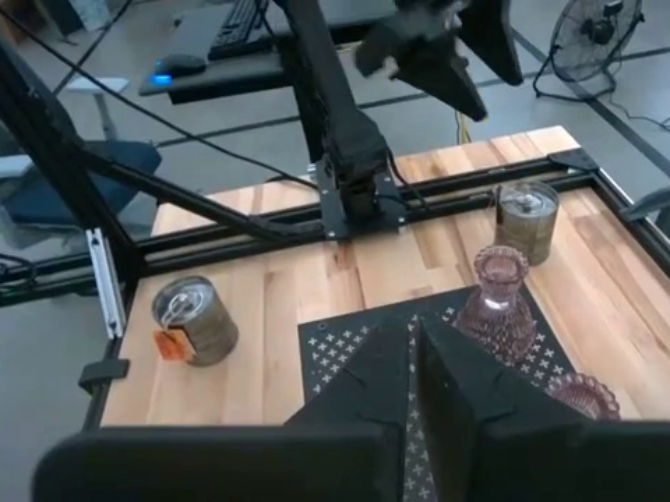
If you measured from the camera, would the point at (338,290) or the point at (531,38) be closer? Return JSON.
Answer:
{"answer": "point at (338,290)"}
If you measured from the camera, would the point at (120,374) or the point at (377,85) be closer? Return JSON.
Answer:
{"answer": "point at (120,374)"}
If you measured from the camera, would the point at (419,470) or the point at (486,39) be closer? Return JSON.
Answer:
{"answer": "point at (419,470)"}
